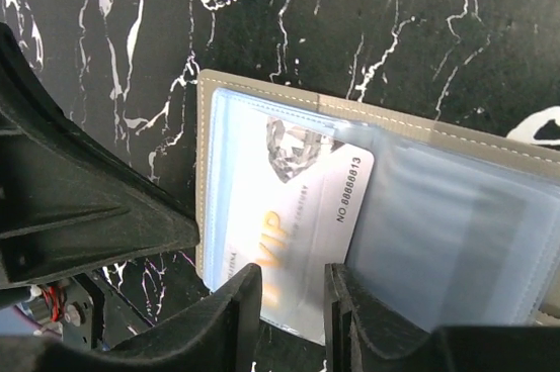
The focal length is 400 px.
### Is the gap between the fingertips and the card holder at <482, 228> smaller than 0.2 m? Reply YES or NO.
YES.

